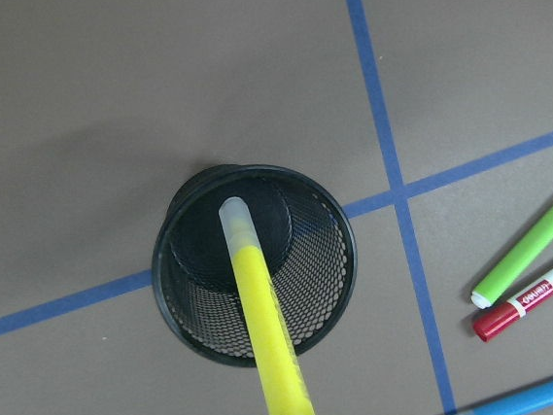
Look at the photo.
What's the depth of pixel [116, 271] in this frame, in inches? 11.4 in.
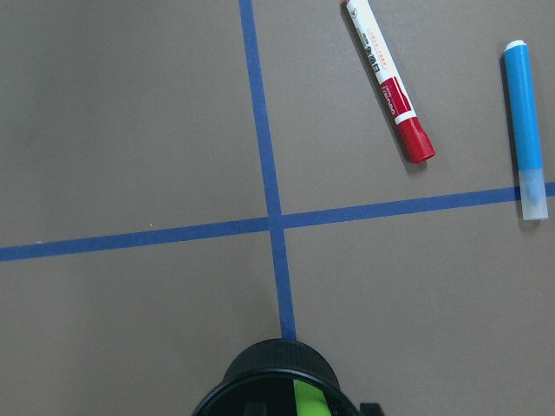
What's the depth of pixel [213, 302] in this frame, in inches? 11.1 in.
